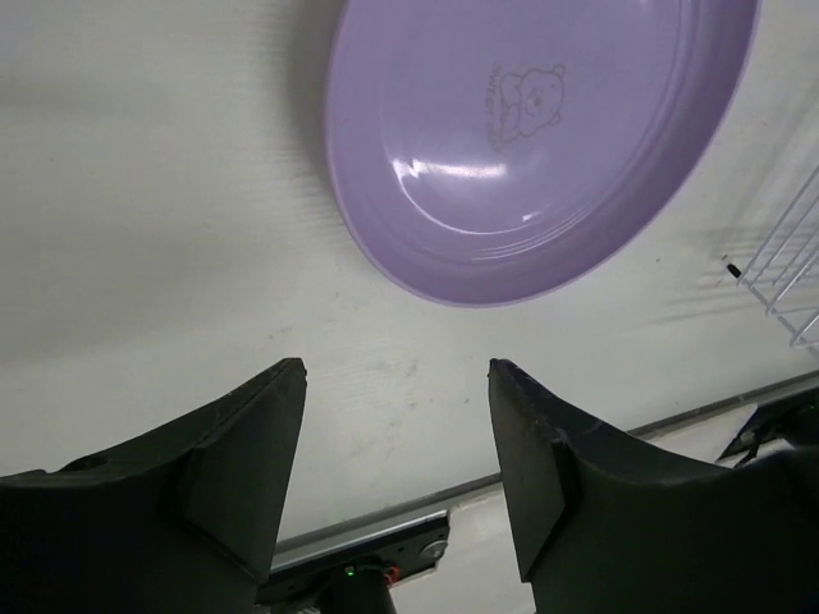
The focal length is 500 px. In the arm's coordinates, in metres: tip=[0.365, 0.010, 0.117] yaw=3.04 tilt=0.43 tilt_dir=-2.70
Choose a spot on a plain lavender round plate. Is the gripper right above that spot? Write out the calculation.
Plain lavender round plate: at (509, 137)
Where the gripper would land: (317, 219)
Offset right in the picture ≈ 0.093 m
Offset up in the picture ≈ 0.025 m
Picture right, in the arm's axes = (cos(yaw), sin(yaw)) = (cos(3.04), sin(3.04)) = (-0.995, 0.101)
Picture up, in the arm's axes = (-sin(yaw), cos(yaw)) = (-0.101, -0.995)
Move = offset right × picture right + offset up × picture up = 0.093 × (-0.995, 0.101) + 0.025 × (-0.101, -0.995) = (-0.095, -0.015) m
Target = tip + move = (0.365, 0.010) + (-0.095, -0.015) = (0.270, -0.005) m
Distance to move = √((-0.095)² + (-0.015)²) = 0.096 m
Lined up (within 0.02 m)? 0.096 ≥ 0.02, so no
